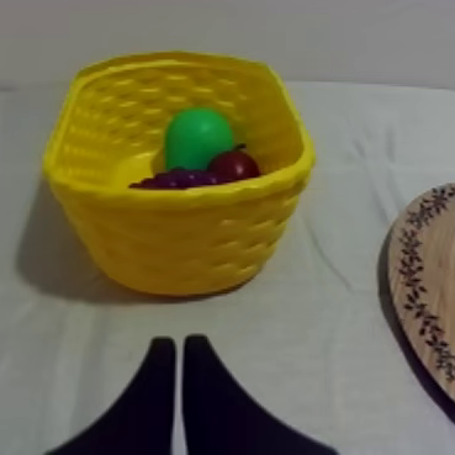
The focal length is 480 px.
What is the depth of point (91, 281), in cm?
38.1
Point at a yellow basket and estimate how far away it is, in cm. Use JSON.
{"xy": [180, 243], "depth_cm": 30.5}
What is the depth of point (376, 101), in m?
0.576
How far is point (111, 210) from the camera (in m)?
0.288
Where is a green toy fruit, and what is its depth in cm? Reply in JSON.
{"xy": [197, 135], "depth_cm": 43.2}
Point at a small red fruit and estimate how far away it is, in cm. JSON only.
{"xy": [232, 165], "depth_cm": 40.3}
